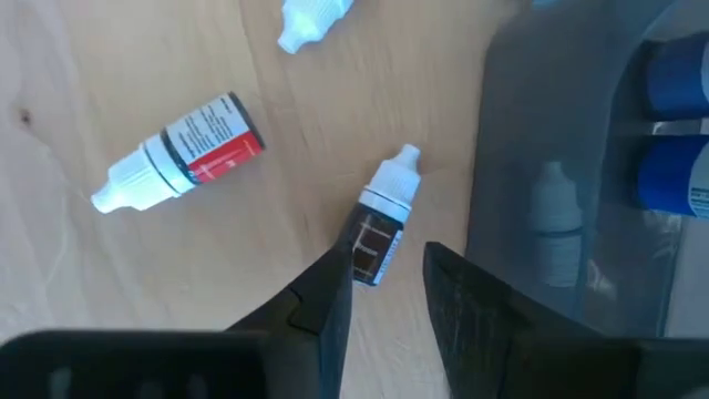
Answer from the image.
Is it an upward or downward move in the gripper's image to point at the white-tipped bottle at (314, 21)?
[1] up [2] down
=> [1] up
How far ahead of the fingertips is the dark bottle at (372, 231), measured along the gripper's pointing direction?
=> 0.9 cm.
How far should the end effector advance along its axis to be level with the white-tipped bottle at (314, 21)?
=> 2.1 cm.
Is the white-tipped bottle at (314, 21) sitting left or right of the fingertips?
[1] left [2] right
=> [1] left
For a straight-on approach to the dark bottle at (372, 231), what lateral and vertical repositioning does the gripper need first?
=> Left: 0.5 cm, then up: 0.5 cm.
